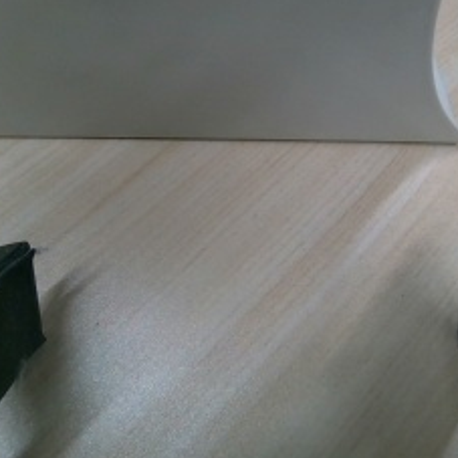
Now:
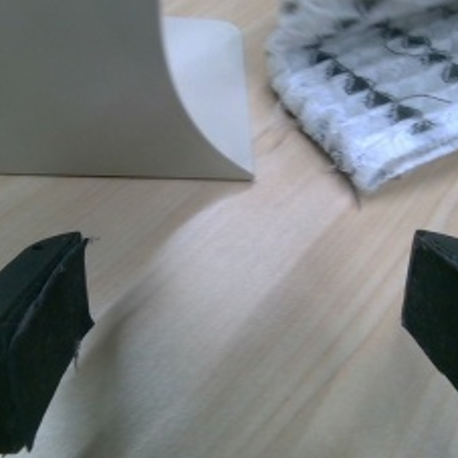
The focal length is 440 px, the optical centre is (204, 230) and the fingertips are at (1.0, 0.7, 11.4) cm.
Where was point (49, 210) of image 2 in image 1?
[229, 180]
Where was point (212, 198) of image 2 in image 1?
[416, 165]
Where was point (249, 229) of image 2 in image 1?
out of view
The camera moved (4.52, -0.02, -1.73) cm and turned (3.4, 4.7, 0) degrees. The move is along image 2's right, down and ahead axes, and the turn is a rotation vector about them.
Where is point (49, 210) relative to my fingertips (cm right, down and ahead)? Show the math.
In image 1: (229, 180)
Lens distortion: small
With the camera's turn undone = (229, 180) rotated by (-3.4, -4.7, 0) degrees = (193, 206)
Shift in x = 193 - 49 = 144 px
Pixels from centre = 193 - 204 = -11 px
Depth = (focal length · move right - pixels from centre · move ahead) / shift = (440 · 4.52 - (-11) · (-1.73)) / 144 = (1988.8 - 19.03) / 144 = 1969.77 / 144 = 13.7 cm
Right of the camera = (x - centre x) · depth / focal length = (49 - 204) · 13.7 / 440 = -4.8 cm
Down from the camera = (y - centre y) · depth / focal length = (210 - 230) · 13.7 / 440 = -0.6 cm
From the fingertips = (right, down, depth) - fingertips = (-4.8, -0.6, 13.7) - (1.0, 0.7, 11.4) = (-5.8, -1.3, 2.3) cm
Between the fingers? no
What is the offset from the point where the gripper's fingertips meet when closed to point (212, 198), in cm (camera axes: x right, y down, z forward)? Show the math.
In image 1: (416, 165)
Lens distortion: small
With the camera's turn undone = (416, 165) rotated by (-3.4, -4.7, 0) degrees = (372, 193)
Shift in x = 372 - 212 = 160 px
Pixels from centre = 372 - 204 = 168 px
Depth = (focal length · move right - pixels from centre · move ahead) / shift = (440 · 4.52 - 168 · (-1.73)) / 160 = (1988.8 - (-290.64)) / 160 = 2279.44 / 160 = 14.2 cm
Right of the camera = (x - centre x) · depth / focal length = (212 - 204) · 14.2 / 440 = 0.3 cm
Down from the camera = (y - centre y) · depth / focal length = (198 - 230) · 14.2 / 440 = -1.0 cm
From the fingertips = (right, down, depth) - fingertips = (0.3, -1.0, 14.2) - (1.0, 0.7, 11.4) = (-0.7, -1.7, 2.8) cm
Between the fingers? no
